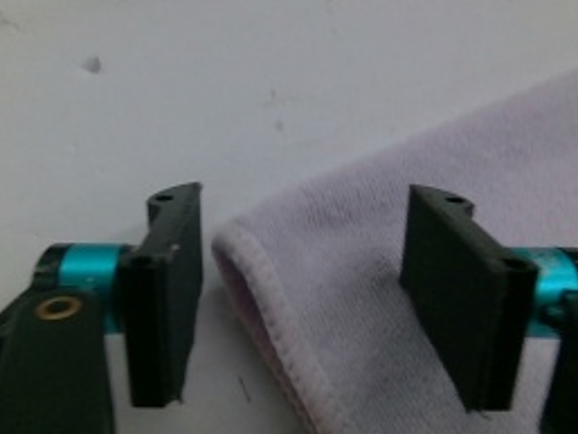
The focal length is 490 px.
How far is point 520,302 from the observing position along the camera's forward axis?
0.071m

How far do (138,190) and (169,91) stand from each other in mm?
35

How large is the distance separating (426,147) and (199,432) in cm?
8.2

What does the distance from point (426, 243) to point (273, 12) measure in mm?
106

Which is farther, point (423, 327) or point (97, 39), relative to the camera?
point (97, 39)

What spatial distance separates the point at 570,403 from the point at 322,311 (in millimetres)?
40

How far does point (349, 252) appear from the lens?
10.0 centimetres

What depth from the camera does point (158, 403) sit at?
72 millimetres

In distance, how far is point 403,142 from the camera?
0.434 ft

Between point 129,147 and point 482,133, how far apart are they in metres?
0.092

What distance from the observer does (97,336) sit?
61 millimetres

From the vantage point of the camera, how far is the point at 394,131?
0.140 m

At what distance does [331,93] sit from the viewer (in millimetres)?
144

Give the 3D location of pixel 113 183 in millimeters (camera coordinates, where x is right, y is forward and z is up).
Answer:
(-44, 120, 9)

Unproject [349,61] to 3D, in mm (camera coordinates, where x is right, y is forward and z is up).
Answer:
(19, 152, 49)

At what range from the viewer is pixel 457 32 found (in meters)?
0.165

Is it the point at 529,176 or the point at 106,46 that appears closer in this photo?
the point at 529,176

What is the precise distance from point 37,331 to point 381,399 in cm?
5.6

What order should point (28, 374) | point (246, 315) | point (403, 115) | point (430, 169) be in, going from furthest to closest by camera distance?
point (403, 115) > point (430, 169) > point (246, 315) > point (28, 374)

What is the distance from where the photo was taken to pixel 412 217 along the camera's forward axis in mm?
95

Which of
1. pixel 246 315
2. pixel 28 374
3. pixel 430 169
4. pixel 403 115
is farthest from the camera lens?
pixel 403 115

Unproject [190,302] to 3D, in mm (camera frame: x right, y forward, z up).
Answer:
(-17, 81, -14)

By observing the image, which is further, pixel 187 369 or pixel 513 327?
pixel 187 369
